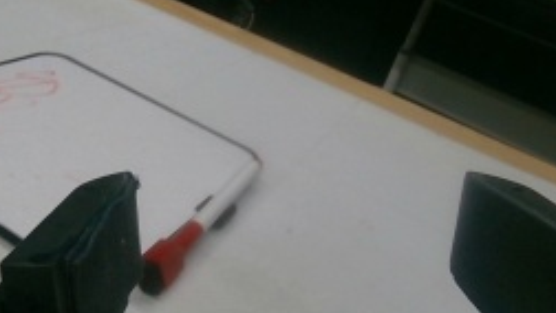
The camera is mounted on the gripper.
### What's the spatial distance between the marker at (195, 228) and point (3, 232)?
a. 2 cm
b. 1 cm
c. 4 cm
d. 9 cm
d

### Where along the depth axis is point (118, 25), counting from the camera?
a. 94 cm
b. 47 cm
b

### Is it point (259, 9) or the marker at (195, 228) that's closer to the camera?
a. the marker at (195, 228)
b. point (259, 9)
a

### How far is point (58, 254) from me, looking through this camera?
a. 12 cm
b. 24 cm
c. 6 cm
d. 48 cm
c

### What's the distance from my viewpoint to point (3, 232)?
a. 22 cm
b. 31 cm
a

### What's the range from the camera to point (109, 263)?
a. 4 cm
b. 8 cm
b

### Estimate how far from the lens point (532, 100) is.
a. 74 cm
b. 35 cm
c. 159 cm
c

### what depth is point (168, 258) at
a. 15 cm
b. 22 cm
b

